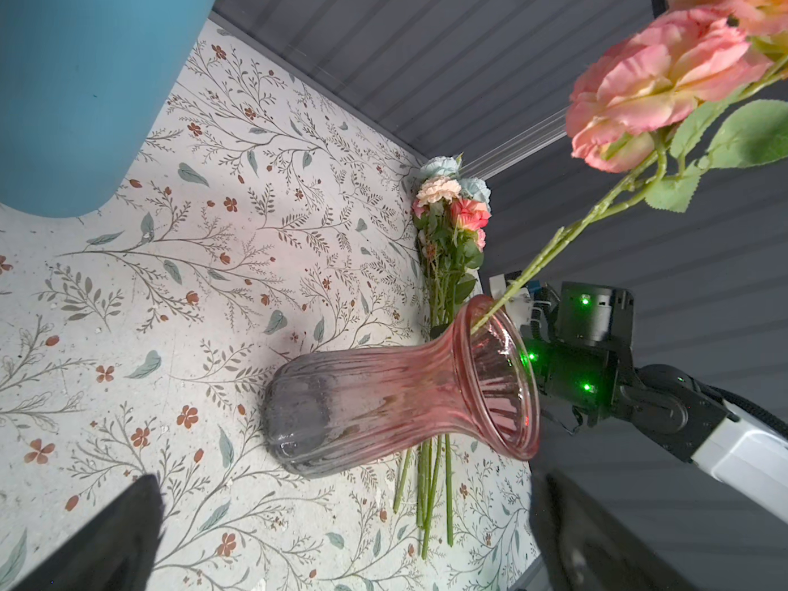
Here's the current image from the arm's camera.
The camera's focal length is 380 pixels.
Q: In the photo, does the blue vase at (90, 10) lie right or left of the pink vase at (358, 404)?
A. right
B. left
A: B
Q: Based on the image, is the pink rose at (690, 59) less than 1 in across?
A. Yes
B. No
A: B
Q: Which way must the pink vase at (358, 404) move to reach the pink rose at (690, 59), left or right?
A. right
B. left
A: A
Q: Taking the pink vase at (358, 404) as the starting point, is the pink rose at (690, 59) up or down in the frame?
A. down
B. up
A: B
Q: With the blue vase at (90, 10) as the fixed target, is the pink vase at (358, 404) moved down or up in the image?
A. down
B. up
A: B
